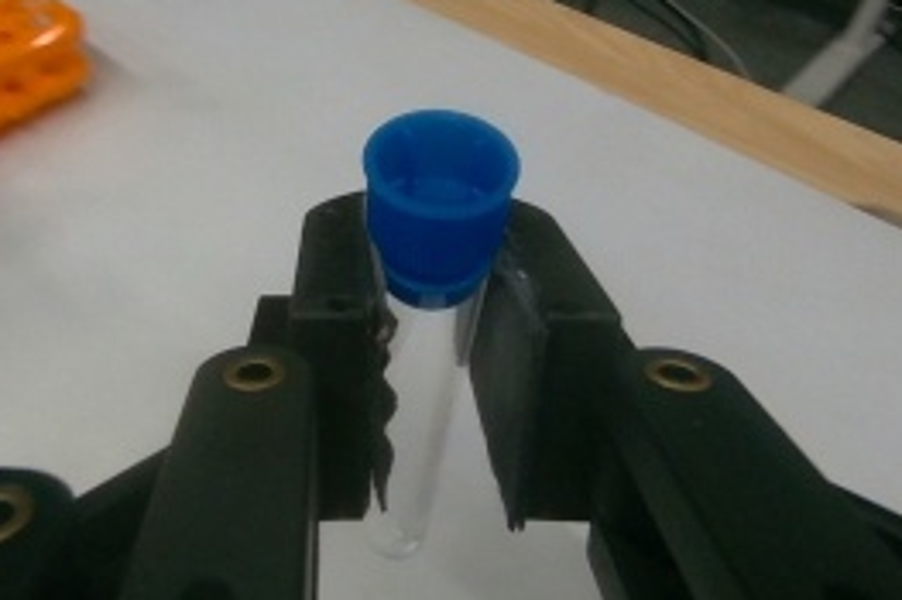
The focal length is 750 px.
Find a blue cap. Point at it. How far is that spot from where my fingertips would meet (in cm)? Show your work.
Where the fingertips would meet: pixel (407, 261), depth ~ 11.2 cm
Blue cap: pixel (444, 166), depth ~ 7.6 cm
Forward = object depth - fingertip depth = 7.6 - 11.2 = -3.6 cm
Right of the fingertips ~ 0.1 cm
Down from the fingertips ~ -1.2 cm
Straight-line distance = sqrt(forward**2 + right**2 + down**2) = sqrt((-3.6)**2 + 0.1**2 + (-1.2)**2) = 3.8 cm
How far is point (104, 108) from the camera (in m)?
0.413
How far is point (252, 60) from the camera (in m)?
0.444
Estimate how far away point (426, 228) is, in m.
0.069
